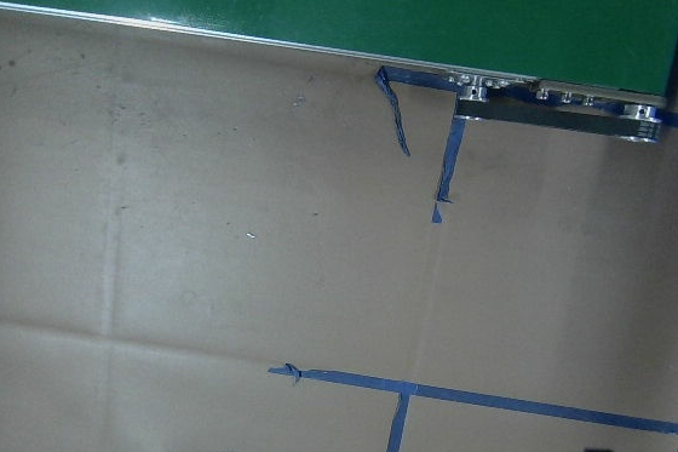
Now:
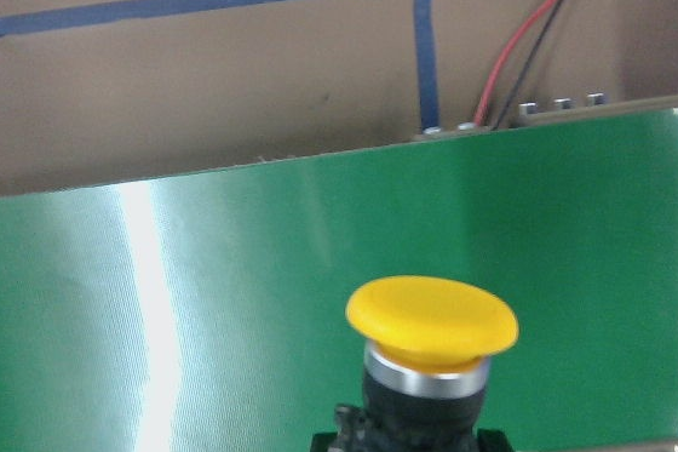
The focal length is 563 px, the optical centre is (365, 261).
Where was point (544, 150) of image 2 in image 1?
out of view
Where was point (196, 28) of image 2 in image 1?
out of view
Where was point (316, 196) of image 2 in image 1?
out of view
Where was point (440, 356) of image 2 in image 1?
out of view
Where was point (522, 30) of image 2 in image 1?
out of view
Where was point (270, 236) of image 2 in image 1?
out of view
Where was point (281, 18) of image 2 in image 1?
out of view
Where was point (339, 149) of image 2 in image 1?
out of view
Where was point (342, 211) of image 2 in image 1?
out of view
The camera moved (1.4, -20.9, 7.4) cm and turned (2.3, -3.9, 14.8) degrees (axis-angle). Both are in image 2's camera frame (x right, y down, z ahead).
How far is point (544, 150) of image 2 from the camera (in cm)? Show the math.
Same point in image 1: out of view, so can't triangulate
Depth ≈ 23.5 cm
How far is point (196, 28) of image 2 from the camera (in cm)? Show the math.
Same point in image 1: out of view, so can't triangulate
Depth ≈ 29.7 cm
